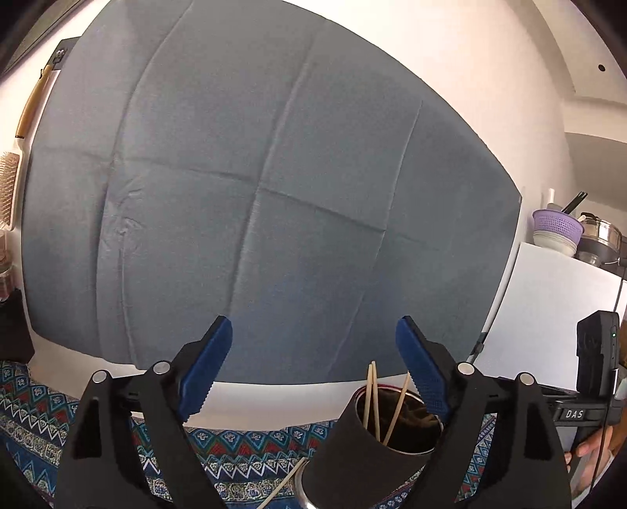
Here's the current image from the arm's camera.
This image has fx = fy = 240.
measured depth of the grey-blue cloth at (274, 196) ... 0.293 meters
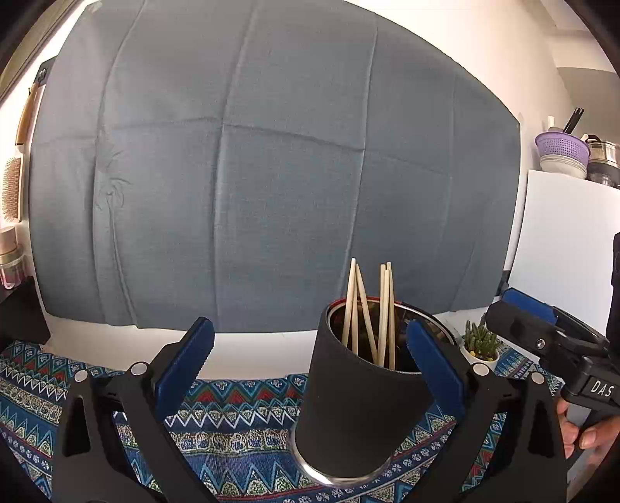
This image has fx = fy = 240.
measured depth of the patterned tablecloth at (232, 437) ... 0.184 meters
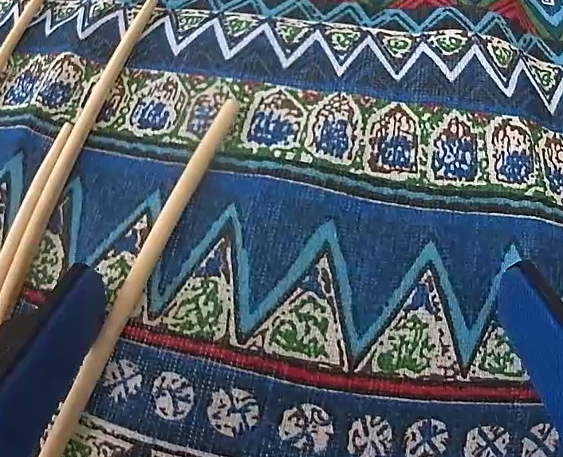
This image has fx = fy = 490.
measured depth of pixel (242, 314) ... 0.120 meters
